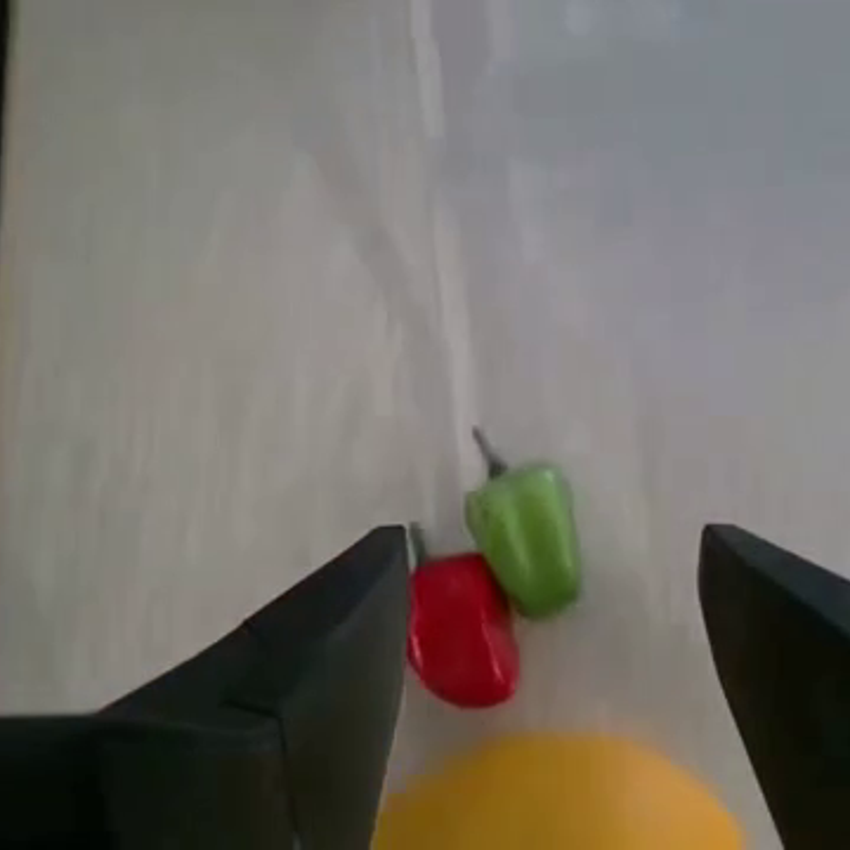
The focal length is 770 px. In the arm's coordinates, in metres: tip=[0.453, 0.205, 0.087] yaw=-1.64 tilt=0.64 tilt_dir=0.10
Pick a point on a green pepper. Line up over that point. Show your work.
Green pepper: at (530, 532)
Spot straight below the gripper: (583, 590)
Offset right in the image ≈ -0.012 m
Offset up in the image ≈ 0.013 m
Image right, in the arm's axes = (cos(yaw), sin(yaw)) = (cos(-1.64), sin(-1.64)) = (-0.069, -0.998)
Image up, in the arm's axes = (-sin(yaw), cos(yaw)) = (0.998, -0.069)
Move = offset right × image right + offset up × image up = -0.012 × (-0.069, -0.998) + 0.013 × (0.998, -0.069) = (0.014, 0.011) m
New position = tip + move = (0.453, 0.205) + (0.014, 0.011) = (0.467, 0.216) m
Length of the move = √(0.014² + 0.011²) = 0.018 m
Lined up already (within 0.02 m)? 0.018 < 0.02, so yes
